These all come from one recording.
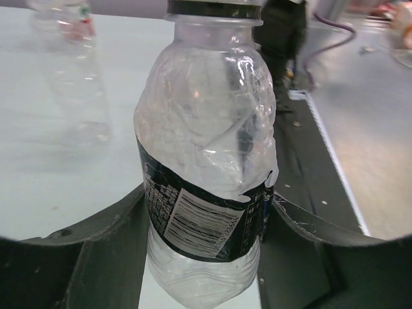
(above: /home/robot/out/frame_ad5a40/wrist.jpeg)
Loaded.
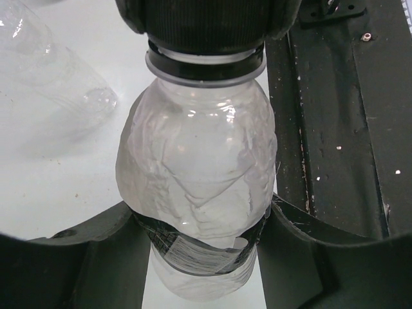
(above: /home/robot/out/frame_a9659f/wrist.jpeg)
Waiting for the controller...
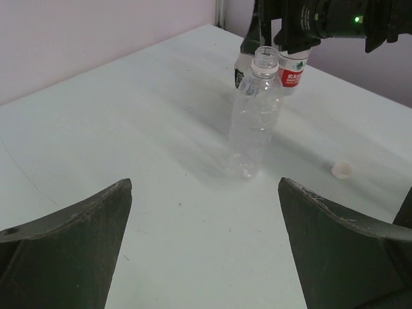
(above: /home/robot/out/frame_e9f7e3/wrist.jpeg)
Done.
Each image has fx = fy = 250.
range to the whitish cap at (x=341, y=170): 42cm
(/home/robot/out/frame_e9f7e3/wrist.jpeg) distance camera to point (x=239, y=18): 83cm
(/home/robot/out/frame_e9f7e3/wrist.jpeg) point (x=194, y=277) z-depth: 32cm
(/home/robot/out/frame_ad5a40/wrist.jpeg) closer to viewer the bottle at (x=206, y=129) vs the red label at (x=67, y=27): The bottle
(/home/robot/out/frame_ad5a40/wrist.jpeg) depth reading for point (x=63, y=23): 25cm
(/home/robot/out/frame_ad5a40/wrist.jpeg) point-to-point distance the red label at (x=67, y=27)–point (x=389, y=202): 47cm
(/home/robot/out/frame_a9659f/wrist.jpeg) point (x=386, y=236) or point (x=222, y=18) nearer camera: Point (x=222, y=18)
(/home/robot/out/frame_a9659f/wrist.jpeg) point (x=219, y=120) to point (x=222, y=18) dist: 3cm
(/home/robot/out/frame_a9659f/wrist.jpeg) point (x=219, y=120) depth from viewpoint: 7cm
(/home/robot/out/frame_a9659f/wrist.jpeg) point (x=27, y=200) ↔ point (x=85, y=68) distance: 20cm
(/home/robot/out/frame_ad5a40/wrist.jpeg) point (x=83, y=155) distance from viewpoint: 37cm
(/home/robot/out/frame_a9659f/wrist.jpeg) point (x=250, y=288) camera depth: 24cm
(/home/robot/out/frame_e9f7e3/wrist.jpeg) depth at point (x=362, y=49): 62cm
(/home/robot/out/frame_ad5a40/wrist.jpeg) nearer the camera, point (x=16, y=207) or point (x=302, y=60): Point (x=16, y=207)
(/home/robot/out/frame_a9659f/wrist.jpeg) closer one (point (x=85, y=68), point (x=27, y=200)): Point (x=85, y=68)
